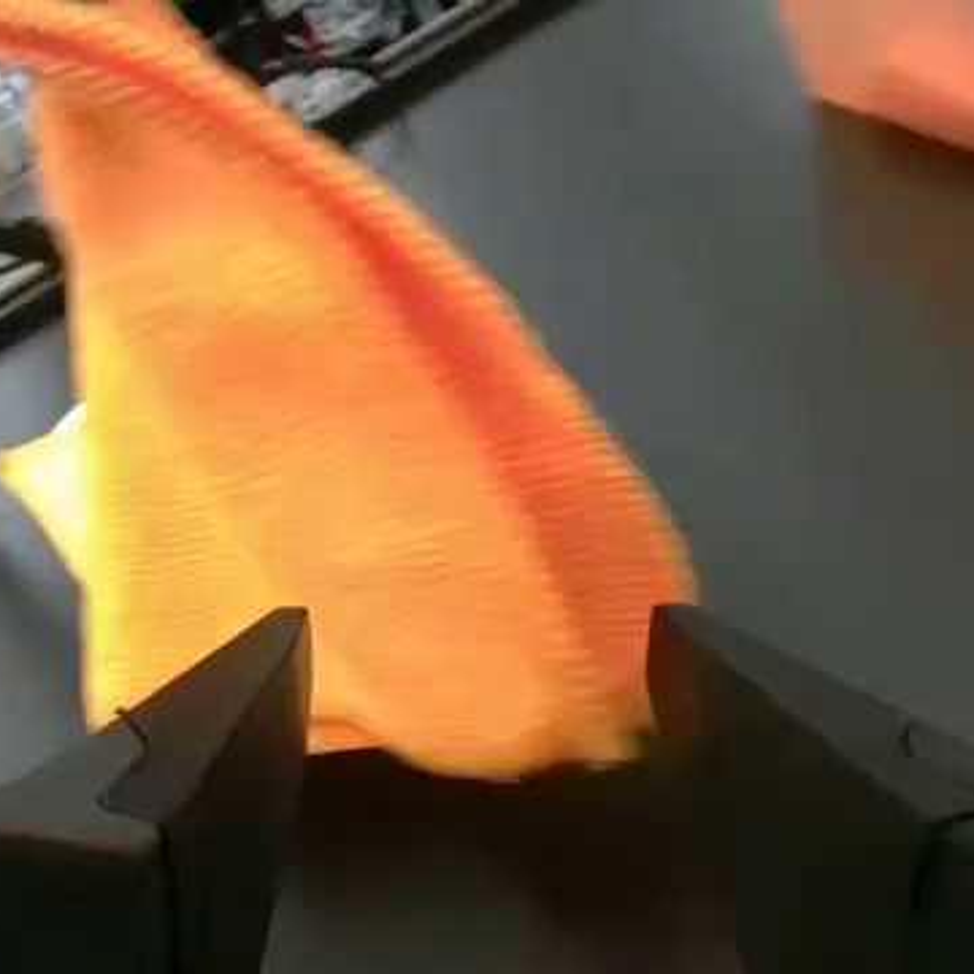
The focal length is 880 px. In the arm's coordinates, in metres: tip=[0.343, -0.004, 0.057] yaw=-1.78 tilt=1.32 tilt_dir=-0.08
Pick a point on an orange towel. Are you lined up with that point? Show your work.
Orange towel: at (501, 566)
Where the gripper would land, going straight down: (648, 893)
Offset right in the image ≈ 0.003 m
Offset up in the image ≈ 0.020 m
Image right, in the arm's axes = (cos(yaw), sin(yaw)) = (cos(-1.78), sin(-1.78)) = (-0.208, -0.978)
Image up, in the arm's axes = (-sin(yaw), cos(yaw)) = (0.978, -0.208)
Move = offset right · image right + offset up · image up = 0.003 · (-0.208, -0.978) + 0.020 · (0.978, -0.208) = (0.019, -0.007) m
Target = tip + move = (0.343, -0.004) + (0.019, -0.007) = (0.362, -0.011) m
Distance to move = √(0.019² + (-0.007)²) = 0.02025 m
Lined up (within 0.02 m)? 0.02025 ≥ 0.02, so no
